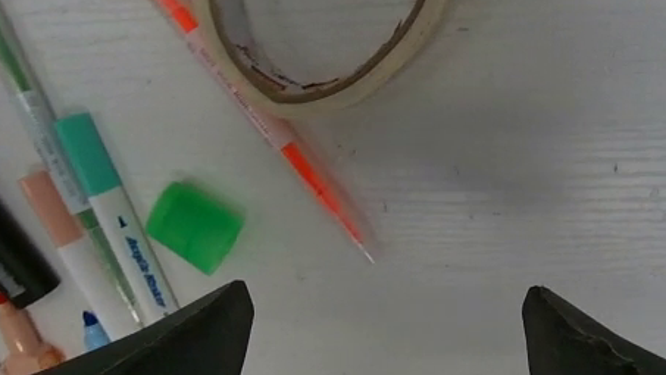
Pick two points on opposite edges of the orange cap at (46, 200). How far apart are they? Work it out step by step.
Real size ≈ 3.0 cm
Edges: (31, 175), (71, 242)
Size in the image = √((71 − 31)² + (242 − 175)²) = 78 px
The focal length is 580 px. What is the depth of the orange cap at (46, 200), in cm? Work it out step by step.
Depth = focal length × real size ÷ size in the image = 580 × 3.0 ÷ 78 = 22.3 cm
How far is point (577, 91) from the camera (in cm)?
18.7
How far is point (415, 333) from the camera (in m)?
0.235
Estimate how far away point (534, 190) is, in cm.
20.3
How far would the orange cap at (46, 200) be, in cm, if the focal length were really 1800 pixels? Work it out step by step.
Depth = focal length × real size ÷ size in the image = 1800 × 3.0 ÷ 78 = 69.2 cm
